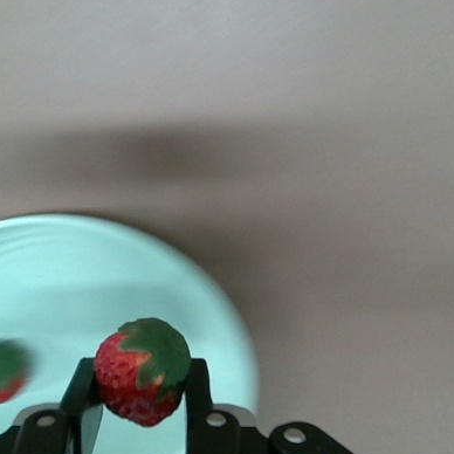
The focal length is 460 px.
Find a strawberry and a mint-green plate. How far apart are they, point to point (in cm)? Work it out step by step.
Strawberry: pixel (140, 363), depth ≈ 13.7 cm
Mint-green plate: pixel (47, 281), depth ≈ 23.8 cm
Difference across the image ≈ 5.6 cm
Depth difference = 23.8 - 13.7 = 10.1 cm
Distance = √(difference across the image² + depth difference²) = √(5.6² + 10.1²) = 11.5 cm
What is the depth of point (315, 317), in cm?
25.0
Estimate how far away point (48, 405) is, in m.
0.137
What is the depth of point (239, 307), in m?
0.248
